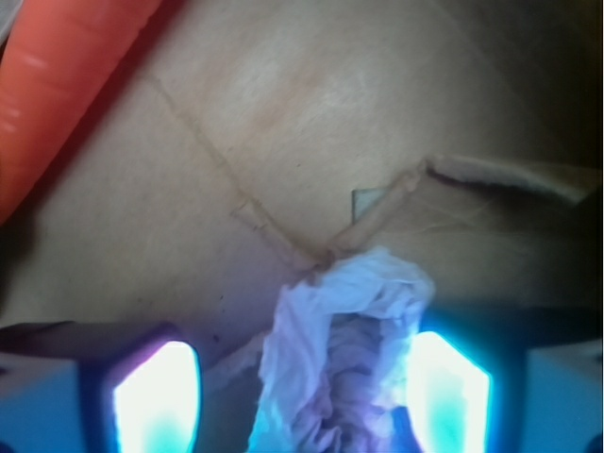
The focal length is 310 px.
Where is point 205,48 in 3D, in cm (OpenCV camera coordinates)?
(-2.0, -4.5, 7.4)

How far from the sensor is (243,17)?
73 mm

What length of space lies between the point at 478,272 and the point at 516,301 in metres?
0.01

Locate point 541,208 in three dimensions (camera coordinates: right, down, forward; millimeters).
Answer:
(58, -5, 67)

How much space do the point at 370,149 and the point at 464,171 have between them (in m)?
0.02

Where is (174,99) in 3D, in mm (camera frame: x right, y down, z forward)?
(-28, -33, 76)

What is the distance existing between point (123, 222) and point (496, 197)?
91mm

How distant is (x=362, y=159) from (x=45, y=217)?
0.09 metres

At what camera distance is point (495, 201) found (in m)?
0.07

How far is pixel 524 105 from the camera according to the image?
2.66 inches

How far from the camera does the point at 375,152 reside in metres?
0.07

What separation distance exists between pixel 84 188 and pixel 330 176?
64 mm

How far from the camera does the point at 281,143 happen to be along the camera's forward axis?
7.6 cm

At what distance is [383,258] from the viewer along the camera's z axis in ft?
0.24

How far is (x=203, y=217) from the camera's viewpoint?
0.08m

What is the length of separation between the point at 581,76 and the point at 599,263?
0.04 m

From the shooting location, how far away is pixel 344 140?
2.93 inches

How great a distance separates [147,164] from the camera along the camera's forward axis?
0.08 meters
